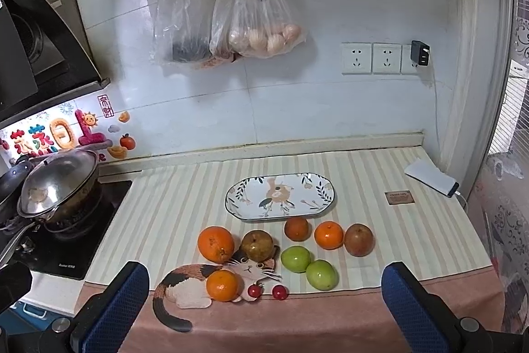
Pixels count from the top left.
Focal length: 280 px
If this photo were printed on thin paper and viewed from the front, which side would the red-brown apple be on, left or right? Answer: Right
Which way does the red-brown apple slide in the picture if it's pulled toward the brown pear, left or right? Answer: Left
